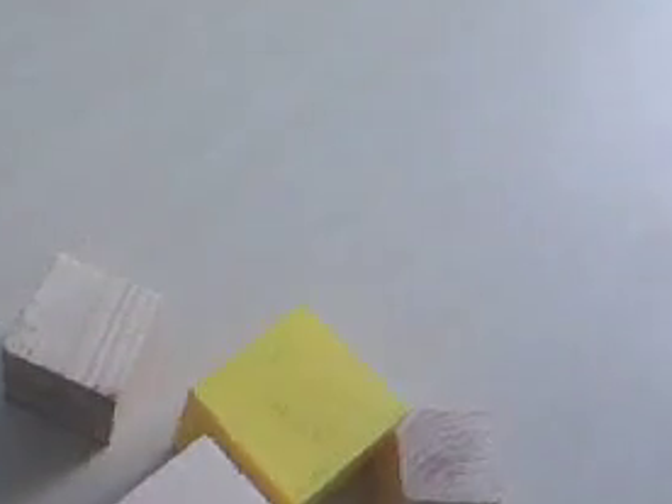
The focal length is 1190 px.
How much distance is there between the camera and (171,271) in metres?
0.531

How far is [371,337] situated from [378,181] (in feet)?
0.273

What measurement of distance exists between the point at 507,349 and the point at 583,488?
68 mm

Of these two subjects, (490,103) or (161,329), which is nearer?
(161,329)

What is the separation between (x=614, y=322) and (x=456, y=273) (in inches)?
2.93

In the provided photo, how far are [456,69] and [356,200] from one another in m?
0.099

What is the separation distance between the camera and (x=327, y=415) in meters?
0.448

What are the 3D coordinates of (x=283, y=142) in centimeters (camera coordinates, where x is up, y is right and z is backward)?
(5.3, -2.5, -58.0)

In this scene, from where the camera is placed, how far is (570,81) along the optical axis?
0.636 metres

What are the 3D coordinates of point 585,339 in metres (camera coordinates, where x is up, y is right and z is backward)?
(-0.040, 0.111, -0.563)

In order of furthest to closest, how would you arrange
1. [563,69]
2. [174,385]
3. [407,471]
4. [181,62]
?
[563,69]
[181,62]
[174,385]
[407,471]

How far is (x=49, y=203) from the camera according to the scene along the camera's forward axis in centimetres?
53.4

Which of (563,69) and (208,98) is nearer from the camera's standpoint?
(208,98)

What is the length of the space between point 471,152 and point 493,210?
33 mm

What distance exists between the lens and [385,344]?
1.767 ft

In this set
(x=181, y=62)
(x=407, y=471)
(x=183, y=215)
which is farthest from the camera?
(x=181, y=62)

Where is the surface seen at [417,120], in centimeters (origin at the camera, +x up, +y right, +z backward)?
(6.4, 3.9, -60.4)

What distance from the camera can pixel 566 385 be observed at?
54.9cm

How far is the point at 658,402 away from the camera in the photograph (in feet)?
1.823

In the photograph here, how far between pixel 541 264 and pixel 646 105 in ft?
0.379

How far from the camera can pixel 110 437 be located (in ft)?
1.557

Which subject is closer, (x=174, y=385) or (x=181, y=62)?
(x=174, y=385)

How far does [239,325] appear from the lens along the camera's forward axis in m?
0.526
